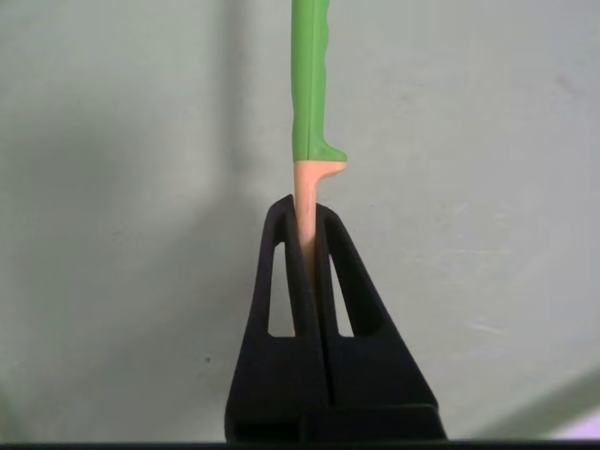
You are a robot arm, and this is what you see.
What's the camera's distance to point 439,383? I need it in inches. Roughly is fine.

7 inches

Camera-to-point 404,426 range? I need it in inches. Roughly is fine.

3 inches

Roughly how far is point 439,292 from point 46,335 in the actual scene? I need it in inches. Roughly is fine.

7 inches

